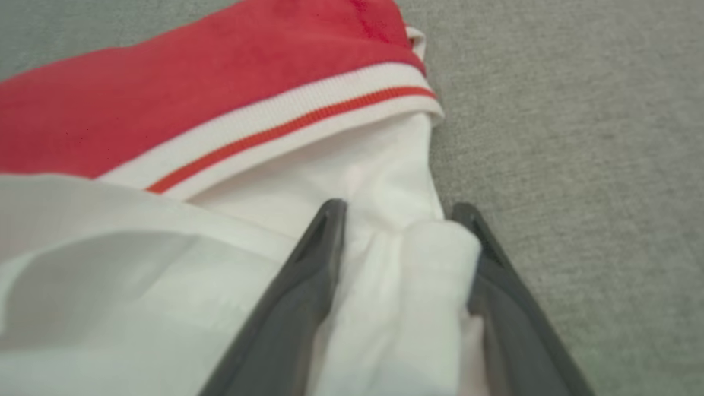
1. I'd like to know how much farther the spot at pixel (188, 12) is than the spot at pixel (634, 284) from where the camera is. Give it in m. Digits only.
0.084
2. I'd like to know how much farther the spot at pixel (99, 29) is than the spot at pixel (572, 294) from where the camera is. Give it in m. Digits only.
0.087
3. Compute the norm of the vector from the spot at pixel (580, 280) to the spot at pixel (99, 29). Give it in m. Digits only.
0.198
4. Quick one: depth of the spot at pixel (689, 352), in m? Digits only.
0.067
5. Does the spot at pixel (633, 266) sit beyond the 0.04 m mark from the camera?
yep
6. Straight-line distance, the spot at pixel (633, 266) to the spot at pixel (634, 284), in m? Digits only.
0.004
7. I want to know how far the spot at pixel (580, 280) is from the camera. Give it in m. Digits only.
0.078
